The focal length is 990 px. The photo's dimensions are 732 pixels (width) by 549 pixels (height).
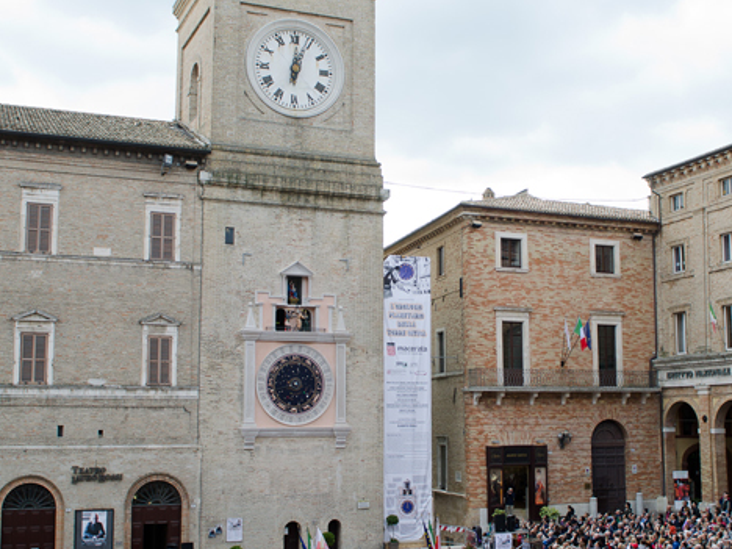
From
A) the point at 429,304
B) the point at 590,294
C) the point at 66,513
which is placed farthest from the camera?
the point at 590,294

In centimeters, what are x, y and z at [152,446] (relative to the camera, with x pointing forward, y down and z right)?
(3214, 554, -687)

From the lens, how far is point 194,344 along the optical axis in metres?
33.1

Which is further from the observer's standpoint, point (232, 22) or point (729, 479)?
point (729, 479)

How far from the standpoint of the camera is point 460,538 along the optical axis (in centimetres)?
3840

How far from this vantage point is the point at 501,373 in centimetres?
4091

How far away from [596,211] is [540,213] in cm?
422

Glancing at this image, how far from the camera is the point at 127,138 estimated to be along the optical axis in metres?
33.4

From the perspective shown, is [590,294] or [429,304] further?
[590,294]

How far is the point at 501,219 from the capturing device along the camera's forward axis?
138 feet

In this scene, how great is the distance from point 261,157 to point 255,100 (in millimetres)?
2139

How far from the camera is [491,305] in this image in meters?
41.7

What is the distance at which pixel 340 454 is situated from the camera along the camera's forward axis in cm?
3430

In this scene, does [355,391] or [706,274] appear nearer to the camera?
[355,391]

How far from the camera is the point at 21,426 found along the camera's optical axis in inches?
1216

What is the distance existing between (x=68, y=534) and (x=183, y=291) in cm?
840

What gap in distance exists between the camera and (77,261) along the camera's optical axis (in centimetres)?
3226

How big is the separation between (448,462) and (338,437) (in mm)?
9163

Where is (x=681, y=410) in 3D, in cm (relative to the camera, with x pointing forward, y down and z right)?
(4479, 621, 1437)

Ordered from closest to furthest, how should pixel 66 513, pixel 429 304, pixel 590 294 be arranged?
pixel 66 513
pixel 429 304
pixel 590 294

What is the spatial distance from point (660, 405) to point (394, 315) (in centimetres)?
1458

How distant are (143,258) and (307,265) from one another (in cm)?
560

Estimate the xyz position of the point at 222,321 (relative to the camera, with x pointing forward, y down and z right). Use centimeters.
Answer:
(3351, 158, -481)
